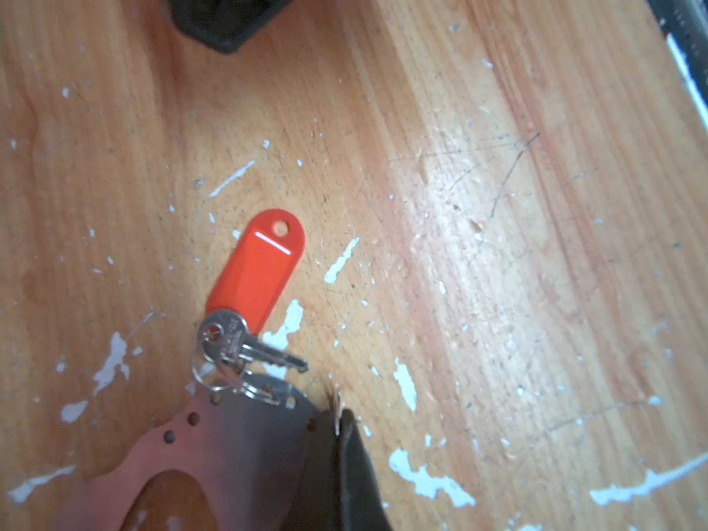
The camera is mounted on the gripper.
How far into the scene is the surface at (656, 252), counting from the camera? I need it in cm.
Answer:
11.7cm
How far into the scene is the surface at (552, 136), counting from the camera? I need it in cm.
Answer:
11.9cm
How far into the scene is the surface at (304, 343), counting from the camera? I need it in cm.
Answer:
10.7cm
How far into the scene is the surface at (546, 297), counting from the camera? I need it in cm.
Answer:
11.3cm
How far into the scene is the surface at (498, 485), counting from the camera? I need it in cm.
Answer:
10.7cm
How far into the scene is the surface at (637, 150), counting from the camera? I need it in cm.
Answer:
12.0cm
